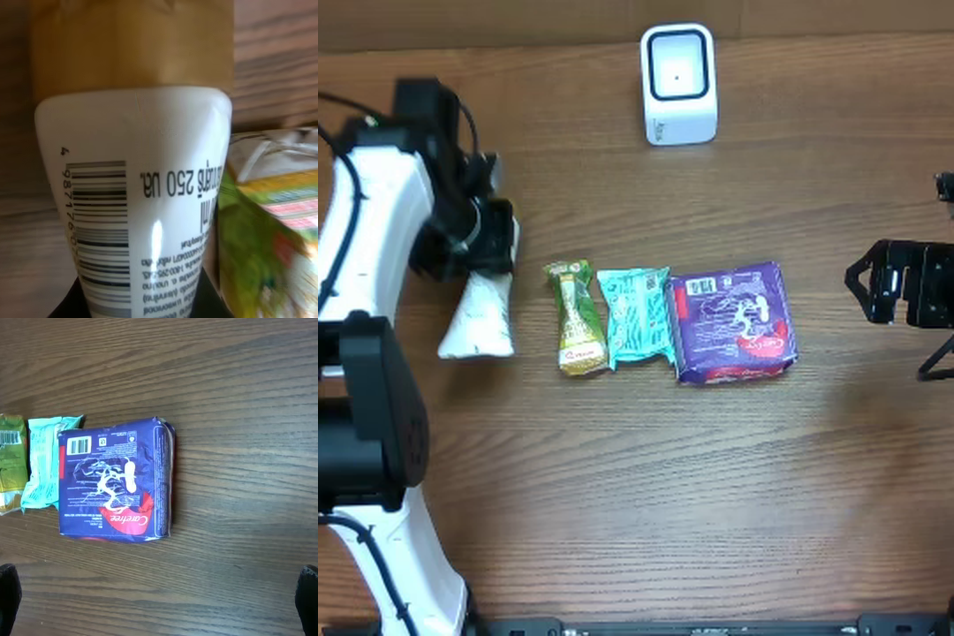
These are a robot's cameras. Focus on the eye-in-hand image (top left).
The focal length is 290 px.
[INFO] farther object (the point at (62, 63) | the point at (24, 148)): the point at (24, 148)
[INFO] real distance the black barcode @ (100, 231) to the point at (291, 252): 9.9 cm
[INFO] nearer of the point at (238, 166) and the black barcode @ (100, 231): the black barcode @ (100, 231)
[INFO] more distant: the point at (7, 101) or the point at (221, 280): the point at (221, 280)
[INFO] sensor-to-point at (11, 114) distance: 13.8 cm
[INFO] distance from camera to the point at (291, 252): 12.4 cm
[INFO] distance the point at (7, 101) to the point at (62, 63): 9.5 cm
